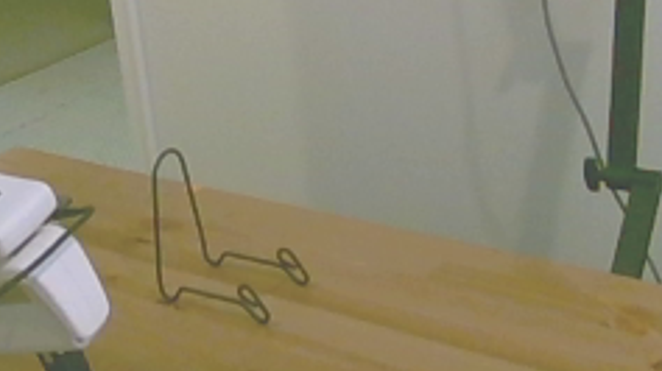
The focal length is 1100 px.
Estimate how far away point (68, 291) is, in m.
0.696
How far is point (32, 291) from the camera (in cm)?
70.4
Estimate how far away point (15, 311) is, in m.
0.719
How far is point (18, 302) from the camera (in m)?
0.715
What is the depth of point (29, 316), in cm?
71.5
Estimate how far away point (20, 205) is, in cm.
70.4
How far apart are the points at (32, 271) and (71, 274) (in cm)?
2.8
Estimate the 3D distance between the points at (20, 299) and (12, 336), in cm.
3.5
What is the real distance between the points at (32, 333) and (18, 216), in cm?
8.6
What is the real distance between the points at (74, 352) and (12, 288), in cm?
6.7
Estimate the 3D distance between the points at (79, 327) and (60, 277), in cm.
3.5
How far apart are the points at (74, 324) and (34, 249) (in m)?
0.054
